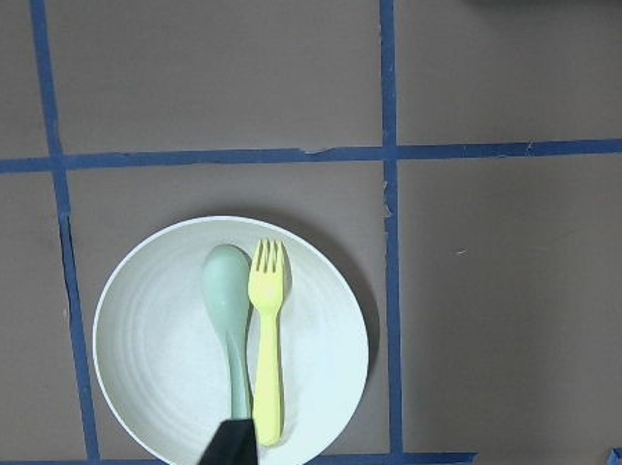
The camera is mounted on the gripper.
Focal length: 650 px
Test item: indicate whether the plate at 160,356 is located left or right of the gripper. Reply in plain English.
Hmm, left.
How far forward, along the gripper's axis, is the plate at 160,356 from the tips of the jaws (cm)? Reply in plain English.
Estimated 31.5 cm.
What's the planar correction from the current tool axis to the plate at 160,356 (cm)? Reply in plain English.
Move 20.3 cm left and 8.9 cm down.
